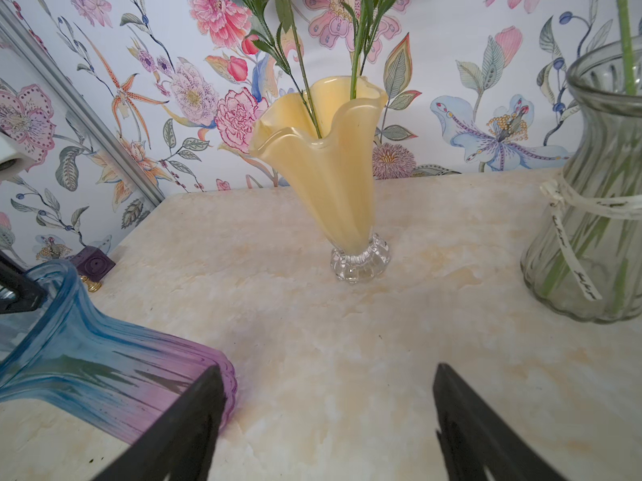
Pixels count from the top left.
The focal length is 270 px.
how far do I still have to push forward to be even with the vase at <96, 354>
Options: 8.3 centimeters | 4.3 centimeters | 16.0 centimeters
8.3 centimeters
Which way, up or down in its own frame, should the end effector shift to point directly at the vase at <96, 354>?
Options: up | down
down
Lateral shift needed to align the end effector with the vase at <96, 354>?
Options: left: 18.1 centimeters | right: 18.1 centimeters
left: 18.1 centimeters
